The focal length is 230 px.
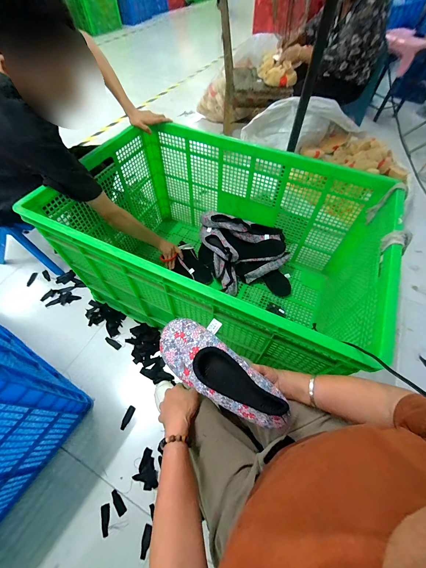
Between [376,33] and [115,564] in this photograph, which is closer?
[115,564]

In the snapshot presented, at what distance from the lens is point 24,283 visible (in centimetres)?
118.4

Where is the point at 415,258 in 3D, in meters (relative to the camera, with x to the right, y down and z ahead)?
(1.109, -0.139, 1.283)

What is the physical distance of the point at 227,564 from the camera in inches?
9.18

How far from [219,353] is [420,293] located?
1.244 m

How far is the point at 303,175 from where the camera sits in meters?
0.908

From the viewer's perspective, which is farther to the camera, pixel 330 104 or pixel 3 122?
pixel 330 104

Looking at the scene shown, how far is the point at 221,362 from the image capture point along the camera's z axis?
16.40 inches

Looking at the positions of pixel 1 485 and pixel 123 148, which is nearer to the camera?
pixel 1 485

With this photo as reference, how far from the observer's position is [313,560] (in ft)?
0.642

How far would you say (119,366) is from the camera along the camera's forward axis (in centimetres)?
95.5

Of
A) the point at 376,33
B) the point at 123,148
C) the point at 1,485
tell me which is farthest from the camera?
the point at 376,33

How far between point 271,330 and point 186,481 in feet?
1.028

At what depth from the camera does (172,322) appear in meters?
0.455

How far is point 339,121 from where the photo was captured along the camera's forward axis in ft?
5.802

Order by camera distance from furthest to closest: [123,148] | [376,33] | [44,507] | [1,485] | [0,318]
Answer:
[376,33], [0,318], [123,148], [44,507], [1,485]

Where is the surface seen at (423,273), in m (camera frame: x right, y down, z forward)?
(1.145, -0.059, 1.276)

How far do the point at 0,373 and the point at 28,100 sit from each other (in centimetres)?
70.1

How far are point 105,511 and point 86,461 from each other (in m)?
0.155

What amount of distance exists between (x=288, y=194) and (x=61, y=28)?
2.804 feet

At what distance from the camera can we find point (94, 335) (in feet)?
3.356

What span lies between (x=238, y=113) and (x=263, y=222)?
1.559 metres

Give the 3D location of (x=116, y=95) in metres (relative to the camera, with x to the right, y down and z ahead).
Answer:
(-0.389, -0.762, 0.950)
